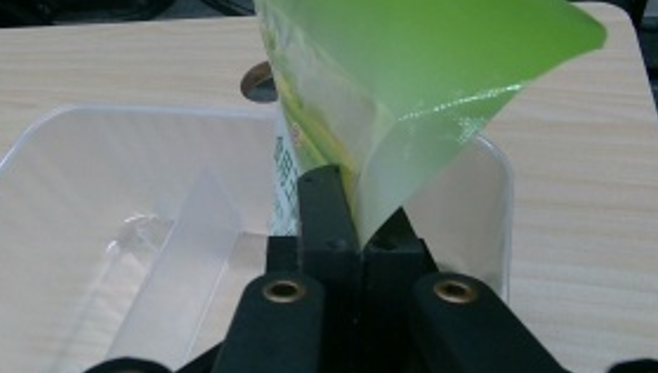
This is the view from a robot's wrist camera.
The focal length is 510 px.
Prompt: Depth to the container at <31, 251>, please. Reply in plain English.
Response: The z-distance from the camera to the container at <31, 251> is 26.1 cm.

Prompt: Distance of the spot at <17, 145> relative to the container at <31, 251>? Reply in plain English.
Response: From the container at <31, 251> to the spot at <17, 145> it is 5.7 cm.

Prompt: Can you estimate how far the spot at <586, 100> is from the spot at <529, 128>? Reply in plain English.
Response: The 3D distance between the spot at <529, 128> and the spot at <586, 100> comes to 4.2 cm.

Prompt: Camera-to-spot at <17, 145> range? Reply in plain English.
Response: The distance between the lens and the spot at <17, 145> is 24.8 cm.

